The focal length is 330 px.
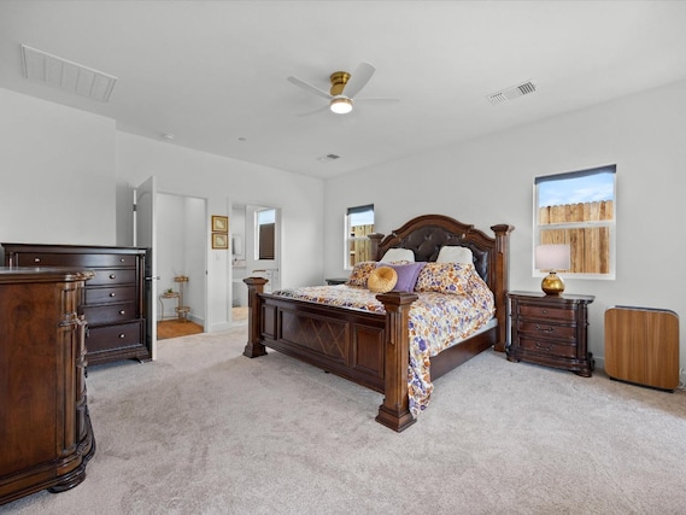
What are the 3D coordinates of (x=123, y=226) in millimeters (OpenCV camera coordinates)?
(-2874, -412, 4385)

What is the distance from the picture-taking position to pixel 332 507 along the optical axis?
154 centimetres

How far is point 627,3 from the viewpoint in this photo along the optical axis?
2067mm

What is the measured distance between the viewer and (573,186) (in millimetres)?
3696

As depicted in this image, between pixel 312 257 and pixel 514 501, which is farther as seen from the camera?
pixel 312 257

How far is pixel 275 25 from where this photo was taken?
7.53 feet

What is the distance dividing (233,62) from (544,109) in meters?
3.19

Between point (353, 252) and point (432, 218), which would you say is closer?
point (432, 218)

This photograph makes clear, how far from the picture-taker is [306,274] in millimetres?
6506

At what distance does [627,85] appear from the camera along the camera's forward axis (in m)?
3.06

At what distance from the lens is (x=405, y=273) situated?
395 centimetres

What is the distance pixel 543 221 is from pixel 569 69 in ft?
5.46

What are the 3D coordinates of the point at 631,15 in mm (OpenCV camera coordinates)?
(1906, -1603, 2171)

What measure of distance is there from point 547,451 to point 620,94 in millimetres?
3413

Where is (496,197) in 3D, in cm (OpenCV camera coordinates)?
(197, -78, 425)

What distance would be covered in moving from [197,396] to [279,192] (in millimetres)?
4019

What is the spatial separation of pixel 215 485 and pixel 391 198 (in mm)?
4581

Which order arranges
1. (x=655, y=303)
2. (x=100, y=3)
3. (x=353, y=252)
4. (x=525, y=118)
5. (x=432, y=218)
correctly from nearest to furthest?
(x=100, y=3) < (x=655, y=303) < (x=525, y=118) < (x=432, y=218) < (x=353, y=252)

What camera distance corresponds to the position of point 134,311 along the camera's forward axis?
3662mm

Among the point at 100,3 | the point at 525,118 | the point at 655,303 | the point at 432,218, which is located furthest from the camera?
the point at 432,218

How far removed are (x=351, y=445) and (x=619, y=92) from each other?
13.1 ft

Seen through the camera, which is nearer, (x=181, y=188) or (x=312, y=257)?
(x=181, y=188)

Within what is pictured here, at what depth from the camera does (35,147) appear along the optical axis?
3486 mm
